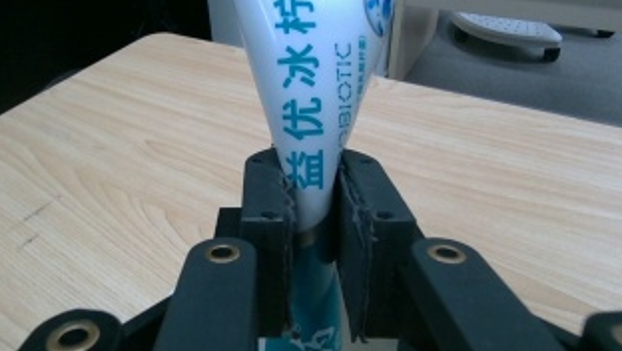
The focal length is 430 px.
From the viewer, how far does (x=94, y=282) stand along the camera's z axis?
0.802 feet

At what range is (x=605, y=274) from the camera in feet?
0.835

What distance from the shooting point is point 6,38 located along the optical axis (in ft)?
4.114

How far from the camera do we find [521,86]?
1619 mm

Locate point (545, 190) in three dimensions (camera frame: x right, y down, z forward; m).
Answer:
(0.155, 0.009, 0.304)

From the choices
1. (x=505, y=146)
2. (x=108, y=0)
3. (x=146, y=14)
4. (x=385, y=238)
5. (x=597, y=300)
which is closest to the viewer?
(x=385, y=238)

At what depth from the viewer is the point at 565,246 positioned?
26.8 centimetres

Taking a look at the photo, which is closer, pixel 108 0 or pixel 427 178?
pixel 427 178

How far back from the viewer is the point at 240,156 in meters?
0.333

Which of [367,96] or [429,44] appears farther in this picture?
[429,44]

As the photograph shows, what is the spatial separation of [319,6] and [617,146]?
1.124 ft

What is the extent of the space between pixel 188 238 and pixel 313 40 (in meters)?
0.211

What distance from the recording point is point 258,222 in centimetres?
7.6

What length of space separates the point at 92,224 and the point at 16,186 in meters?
0.084

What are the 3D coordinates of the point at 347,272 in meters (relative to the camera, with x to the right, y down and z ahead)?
(0.007, 0.019, 0.088)

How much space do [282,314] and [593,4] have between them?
138.9cm

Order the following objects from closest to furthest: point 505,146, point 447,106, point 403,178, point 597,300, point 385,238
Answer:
1. point 385,238
2. point 597,300
3. point 403,178
4. point 505,146
5. point 447,106

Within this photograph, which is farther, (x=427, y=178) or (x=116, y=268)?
(x=427, y=178)

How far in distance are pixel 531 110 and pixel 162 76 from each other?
345 millimetres

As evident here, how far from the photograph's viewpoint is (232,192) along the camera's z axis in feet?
0.989

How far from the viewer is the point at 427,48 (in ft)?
6.134

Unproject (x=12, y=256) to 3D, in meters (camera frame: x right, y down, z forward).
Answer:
(-0.188, 0.051, 0.257)
